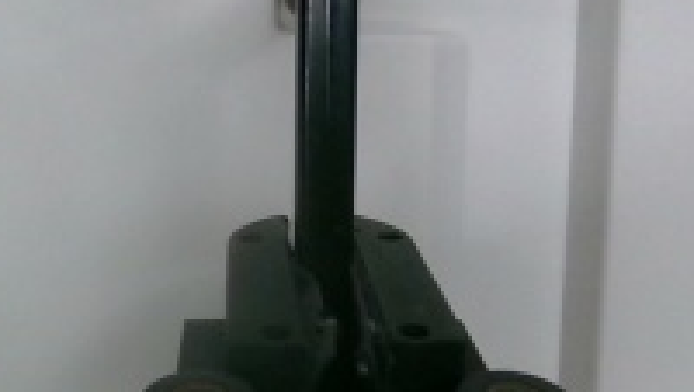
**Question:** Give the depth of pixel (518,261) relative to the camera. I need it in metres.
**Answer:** 0.176 metres.

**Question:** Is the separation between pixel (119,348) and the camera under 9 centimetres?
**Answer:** No.

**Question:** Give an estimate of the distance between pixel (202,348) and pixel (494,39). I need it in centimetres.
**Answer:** 11.1 centimetres.

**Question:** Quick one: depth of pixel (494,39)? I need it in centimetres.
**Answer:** 17.0 centimetres.

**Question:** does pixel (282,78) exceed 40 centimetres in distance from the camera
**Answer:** No.

